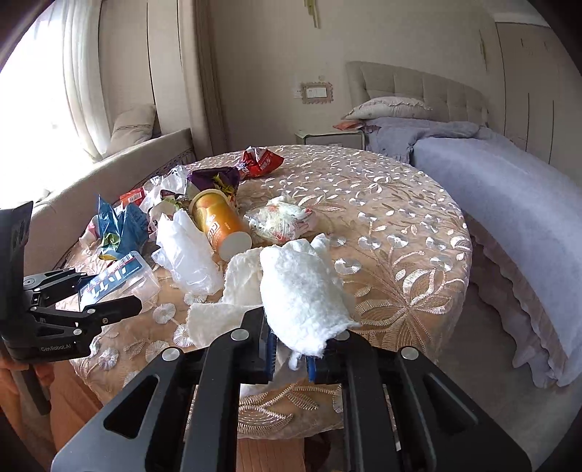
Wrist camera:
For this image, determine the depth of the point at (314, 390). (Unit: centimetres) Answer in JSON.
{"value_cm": 10.5}
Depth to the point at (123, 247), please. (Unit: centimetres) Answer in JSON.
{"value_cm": 20.7}
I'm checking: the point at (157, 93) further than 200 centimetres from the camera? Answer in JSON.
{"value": false}
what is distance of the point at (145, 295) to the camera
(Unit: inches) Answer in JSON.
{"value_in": 6.6}
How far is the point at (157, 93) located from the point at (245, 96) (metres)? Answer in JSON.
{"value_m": 0.715}
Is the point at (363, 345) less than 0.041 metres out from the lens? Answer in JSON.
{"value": false}
